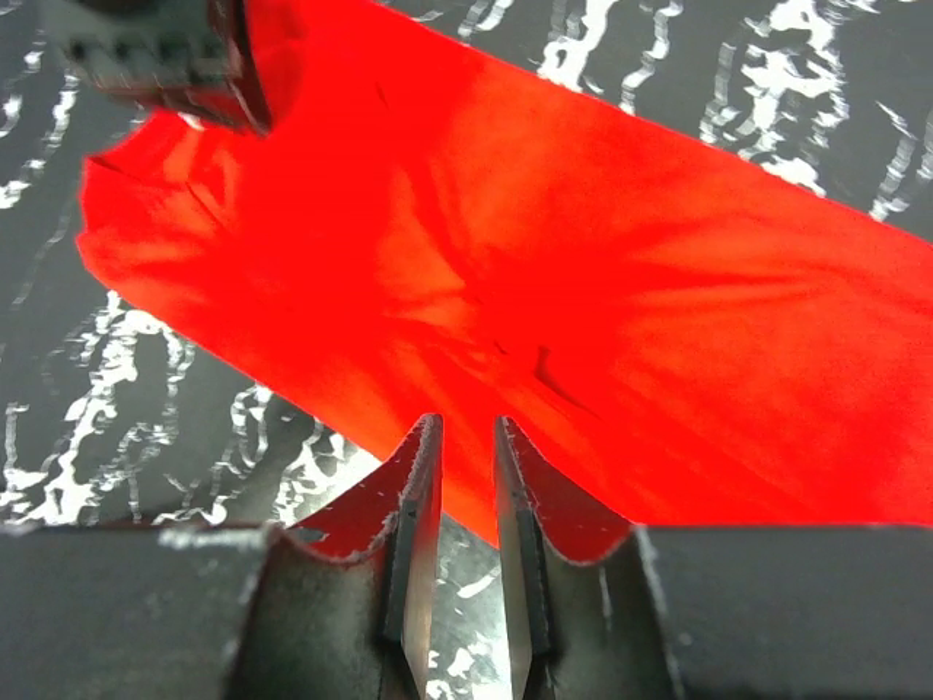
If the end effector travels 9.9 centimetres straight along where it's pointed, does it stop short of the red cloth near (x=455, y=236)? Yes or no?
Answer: yes
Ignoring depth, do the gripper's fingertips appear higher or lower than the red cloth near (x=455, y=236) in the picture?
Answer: lower
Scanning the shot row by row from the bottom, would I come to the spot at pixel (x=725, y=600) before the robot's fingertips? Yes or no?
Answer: yes
